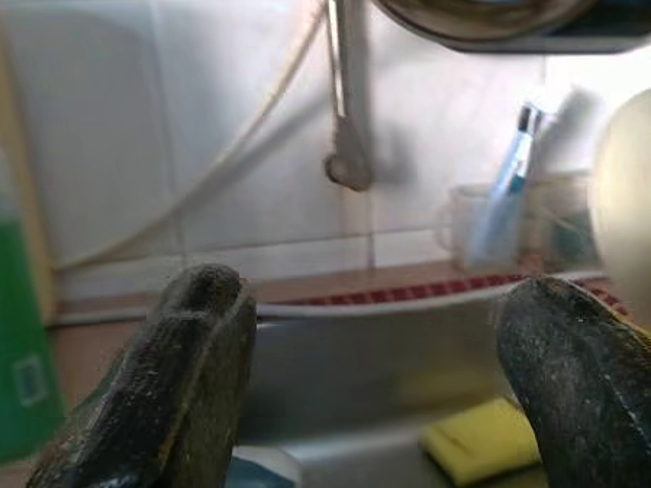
Prompt: Distance of the yellow sponge at <486, 435> from the lens?
[a] 0.329 m
[b] 0.536 m
Response: b

Prompt: How far back from the lens is the spot at <338, 267>?
[a] 0.283 m
[b] 0.614 m
[c] 1.330 m
Response: b

Prompt: For this image, determine the depth of the spot at <312, 236>.
[a] 0.600 m
[b] 0.300 m
Response: a

Prompt: Can you tell if the spot at <399, 15> is closer to the camera than the spot at <7, 390>?
[a] No
[b] Yes
Response: a

Prompt: So how far is the spot at <538, 132> from the yellow sponge at <486, 435>?
[a] 0.068 m
[b] 0.574 m
[c] 0.282 m
[d] 0.139 m
Response: c

